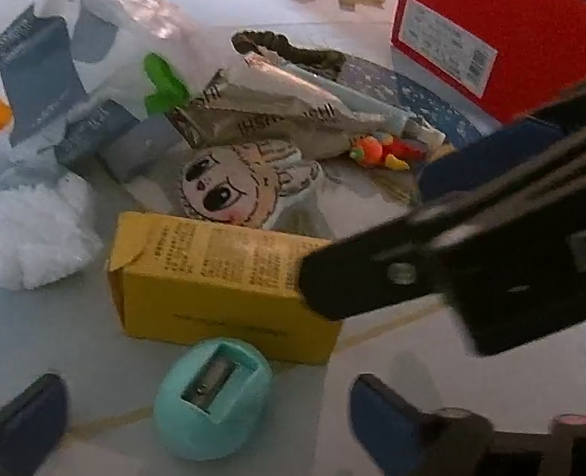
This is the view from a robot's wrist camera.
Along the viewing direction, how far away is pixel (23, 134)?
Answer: about 21.3 centimetres
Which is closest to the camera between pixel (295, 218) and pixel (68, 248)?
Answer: pixel (68, 248)
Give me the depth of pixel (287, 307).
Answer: about 16.7 centimetres
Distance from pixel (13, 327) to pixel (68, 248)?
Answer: about 3.4 centimetres
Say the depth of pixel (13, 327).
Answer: about 17.1 centimetres
